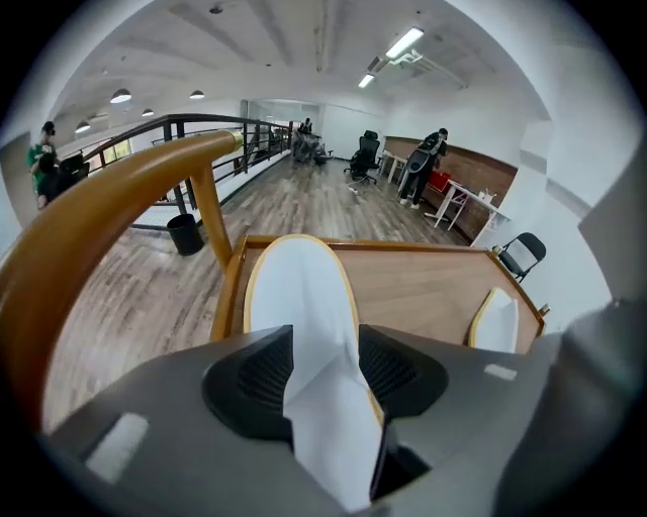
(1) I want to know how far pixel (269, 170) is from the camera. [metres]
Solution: About 2.92 m
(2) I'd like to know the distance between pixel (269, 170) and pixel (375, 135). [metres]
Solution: About 2.55 m
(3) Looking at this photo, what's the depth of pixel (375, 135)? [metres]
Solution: About 2.93 m
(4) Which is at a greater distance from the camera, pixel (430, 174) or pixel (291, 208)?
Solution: Pixel (430, 174)
